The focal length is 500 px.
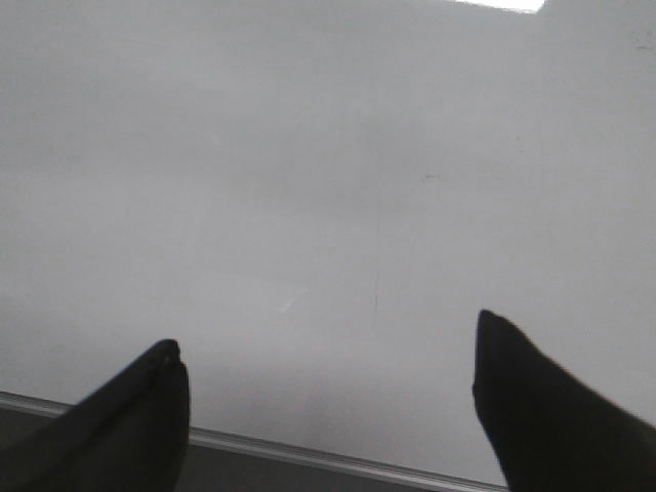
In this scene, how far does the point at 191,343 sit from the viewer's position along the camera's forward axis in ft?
1.279

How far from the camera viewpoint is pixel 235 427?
42.1cm

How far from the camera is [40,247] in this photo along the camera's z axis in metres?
0.369

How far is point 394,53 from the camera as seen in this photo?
0.285 m

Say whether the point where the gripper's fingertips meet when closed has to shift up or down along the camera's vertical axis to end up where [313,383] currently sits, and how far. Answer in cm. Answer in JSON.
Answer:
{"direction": "down", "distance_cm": 8.4}

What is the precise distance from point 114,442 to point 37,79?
12.06 inches

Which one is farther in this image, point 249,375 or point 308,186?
point 249,375

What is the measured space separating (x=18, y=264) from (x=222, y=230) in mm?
162

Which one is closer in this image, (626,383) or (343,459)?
(626,383)

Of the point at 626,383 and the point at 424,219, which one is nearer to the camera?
the point at 424,219

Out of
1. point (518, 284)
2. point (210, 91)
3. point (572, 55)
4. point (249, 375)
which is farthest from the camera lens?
point (249, 375)

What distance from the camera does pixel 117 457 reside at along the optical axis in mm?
81

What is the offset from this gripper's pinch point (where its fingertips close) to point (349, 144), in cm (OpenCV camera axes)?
(1.2, -8.7, 19.3)

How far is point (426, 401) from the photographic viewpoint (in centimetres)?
38.4

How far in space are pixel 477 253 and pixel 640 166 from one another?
0.341 feet

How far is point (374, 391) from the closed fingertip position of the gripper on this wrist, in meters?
0.286

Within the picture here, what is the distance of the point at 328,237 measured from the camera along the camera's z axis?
0.337 meters

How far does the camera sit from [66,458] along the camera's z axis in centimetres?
6.9

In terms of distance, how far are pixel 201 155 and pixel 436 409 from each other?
0.833 feet

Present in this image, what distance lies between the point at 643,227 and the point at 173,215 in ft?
0.979

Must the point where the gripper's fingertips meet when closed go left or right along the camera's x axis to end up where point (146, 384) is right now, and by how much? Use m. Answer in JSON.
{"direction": "left", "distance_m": 0.035}

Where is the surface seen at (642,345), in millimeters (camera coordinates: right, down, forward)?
(214, 75, 343)

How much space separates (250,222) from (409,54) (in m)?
0.146

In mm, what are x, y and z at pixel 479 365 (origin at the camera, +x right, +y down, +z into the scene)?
(35, 29, 114)

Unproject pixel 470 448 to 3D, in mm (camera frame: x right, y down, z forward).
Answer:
(114, 167, 398)

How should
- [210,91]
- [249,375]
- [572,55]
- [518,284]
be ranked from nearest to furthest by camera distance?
1. [572,55]
2. [210,91]
3. [518,284]
4. [249,375]

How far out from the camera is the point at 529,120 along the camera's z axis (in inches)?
11.47
